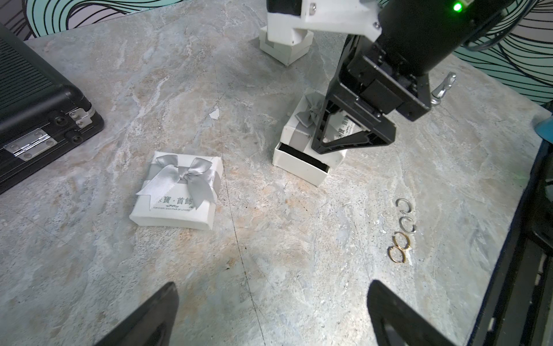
The Euclidean distance from the gripper fingertips to the white bow-topped cardboard lid at [296, 132] is 16.7 centimeters.
